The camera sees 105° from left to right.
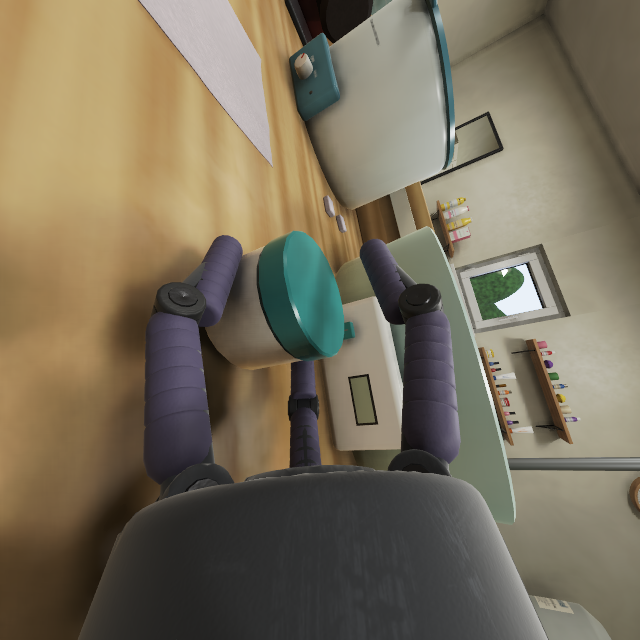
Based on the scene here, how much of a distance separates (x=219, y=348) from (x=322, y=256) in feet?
0.238

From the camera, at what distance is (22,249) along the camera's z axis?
0.077m

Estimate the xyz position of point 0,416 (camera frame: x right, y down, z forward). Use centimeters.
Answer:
(-8.6, 2.6, 6.6)

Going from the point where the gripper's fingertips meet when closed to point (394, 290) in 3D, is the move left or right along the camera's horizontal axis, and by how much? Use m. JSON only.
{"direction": "right", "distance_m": 0.037}

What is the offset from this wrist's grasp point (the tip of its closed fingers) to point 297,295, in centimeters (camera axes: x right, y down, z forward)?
(0.0, 0.5, -3.2)

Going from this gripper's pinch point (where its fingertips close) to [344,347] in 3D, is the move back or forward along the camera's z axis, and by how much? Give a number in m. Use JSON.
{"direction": "forward", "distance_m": 0.109}

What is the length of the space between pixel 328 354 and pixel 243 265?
55 mm

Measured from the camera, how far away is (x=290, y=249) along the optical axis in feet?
0.331

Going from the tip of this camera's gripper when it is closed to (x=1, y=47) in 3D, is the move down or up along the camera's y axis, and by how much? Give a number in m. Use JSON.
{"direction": "up", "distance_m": 0.079}

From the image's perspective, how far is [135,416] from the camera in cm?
9.4

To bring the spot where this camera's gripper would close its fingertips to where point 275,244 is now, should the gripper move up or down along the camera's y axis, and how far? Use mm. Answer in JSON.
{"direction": "up", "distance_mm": 18}

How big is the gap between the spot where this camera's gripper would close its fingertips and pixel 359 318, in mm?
118

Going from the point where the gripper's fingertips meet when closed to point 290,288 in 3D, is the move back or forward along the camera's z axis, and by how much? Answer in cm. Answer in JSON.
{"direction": "back", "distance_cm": 3.6}

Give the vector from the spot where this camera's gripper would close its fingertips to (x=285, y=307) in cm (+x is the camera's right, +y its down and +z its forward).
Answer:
(-0.4, 1.0, -3.5)

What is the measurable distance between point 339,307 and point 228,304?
6.4 centimetres

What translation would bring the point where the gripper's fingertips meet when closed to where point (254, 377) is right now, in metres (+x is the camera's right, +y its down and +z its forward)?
(-0.034, 0.052, 0.030)

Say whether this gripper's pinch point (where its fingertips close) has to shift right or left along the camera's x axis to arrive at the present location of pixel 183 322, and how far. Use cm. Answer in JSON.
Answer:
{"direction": "left", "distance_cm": 3.0}

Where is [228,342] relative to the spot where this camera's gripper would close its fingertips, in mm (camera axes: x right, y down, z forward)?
(-32, 25, -19)

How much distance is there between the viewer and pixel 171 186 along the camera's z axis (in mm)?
134

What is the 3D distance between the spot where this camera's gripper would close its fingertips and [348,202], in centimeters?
45.6
